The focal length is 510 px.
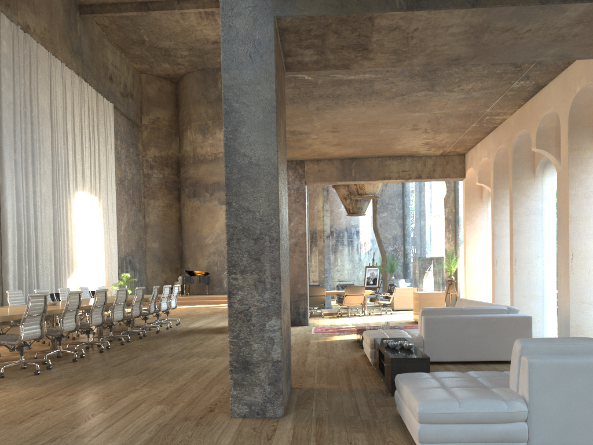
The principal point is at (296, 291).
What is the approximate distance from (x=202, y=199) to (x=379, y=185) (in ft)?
39.6

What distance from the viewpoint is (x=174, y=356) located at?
770 cm

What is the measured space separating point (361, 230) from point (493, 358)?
63.8ft

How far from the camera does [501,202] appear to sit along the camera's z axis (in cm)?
975

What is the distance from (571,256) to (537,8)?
12.2 feet

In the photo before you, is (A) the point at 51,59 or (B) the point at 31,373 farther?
(A) the point at 51,59

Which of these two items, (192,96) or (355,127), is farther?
(192,96)

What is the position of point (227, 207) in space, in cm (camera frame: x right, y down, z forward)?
(-57, -69, 418)

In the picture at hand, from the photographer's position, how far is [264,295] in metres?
4.19

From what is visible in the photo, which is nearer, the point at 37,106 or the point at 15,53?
the point at 15,53

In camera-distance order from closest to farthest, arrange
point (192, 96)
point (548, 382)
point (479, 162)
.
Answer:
point (548, 382) → point (479, 162) → point (192, 96)

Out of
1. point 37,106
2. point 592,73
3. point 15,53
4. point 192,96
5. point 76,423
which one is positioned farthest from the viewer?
point 192,96

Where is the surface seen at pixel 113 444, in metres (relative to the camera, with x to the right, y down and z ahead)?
(-1.30, 1.08, 3.61)

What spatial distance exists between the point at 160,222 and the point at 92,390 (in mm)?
21872

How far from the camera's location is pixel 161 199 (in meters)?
26.3

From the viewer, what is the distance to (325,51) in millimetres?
4772

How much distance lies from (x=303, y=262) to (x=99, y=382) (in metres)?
6.74

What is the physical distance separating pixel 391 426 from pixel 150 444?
5.84 feet

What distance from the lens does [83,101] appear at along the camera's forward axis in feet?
62.5

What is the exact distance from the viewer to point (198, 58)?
24.0 meters

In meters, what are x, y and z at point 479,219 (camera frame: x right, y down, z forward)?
(4.20, -1.65, 11.67)

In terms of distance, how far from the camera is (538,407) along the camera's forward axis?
10.4ft

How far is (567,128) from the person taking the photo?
680 centimetres
